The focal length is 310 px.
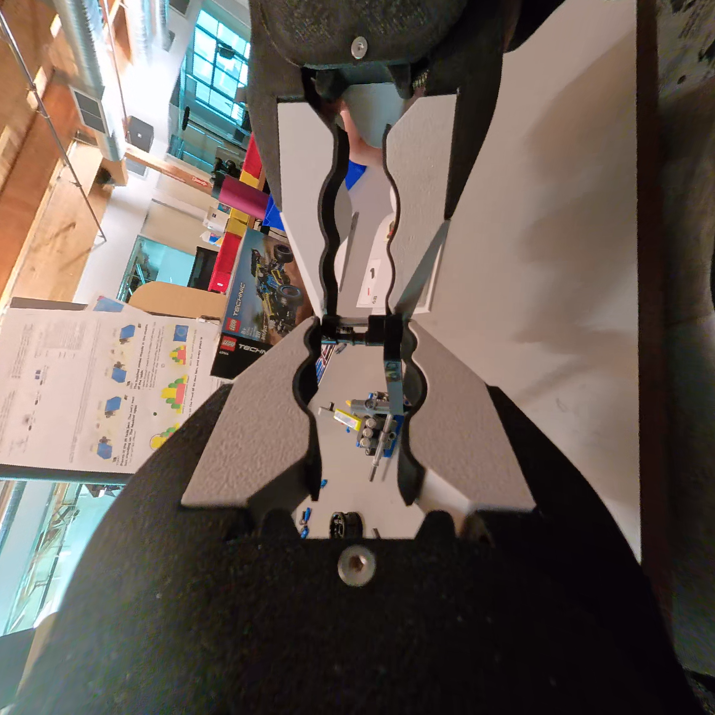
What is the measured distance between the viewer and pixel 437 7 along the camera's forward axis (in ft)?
0.31

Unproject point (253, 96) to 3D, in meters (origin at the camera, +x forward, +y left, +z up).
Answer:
(0.123, 0.042, 0.106)

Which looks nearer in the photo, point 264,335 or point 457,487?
point 457,487

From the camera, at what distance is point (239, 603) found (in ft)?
0.15

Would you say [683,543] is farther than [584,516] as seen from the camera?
Yes

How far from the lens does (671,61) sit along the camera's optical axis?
17.1 cm

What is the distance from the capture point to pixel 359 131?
0.477ft

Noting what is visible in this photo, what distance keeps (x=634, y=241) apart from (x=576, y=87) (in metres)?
0.13

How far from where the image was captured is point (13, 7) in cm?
334.1

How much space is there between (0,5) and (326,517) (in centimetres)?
616.4

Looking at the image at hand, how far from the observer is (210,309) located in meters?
0.58

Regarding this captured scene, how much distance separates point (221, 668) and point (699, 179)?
0.25 meters

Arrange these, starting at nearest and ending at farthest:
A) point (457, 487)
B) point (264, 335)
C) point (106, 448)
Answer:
1. point (457, 487)
2. point (264, 335)
3. point (106, 448)

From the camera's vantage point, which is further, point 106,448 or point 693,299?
point 106,448

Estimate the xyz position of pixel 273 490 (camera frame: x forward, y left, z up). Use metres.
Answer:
(0.066, 0.018, -0.028)

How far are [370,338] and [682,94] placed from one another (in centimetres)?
21.6

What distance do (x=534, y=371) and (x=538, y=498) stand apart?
14.0 cm

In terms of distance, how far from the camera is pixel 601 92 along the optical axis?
188 mm

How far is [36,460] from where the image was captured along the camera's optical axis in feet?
1.75

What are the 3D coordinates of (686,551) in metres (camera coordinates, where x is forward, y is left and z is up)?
(0.141, -0.151, -0.089)

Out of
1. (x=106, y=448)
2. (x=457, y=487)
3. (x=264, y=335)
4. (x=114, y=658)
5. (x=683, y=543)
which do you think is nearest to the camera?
(x=114, y=658)

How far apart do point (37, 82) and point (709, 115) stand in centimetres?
691.3

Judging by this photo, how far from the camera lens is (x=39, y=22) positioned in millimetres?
3459
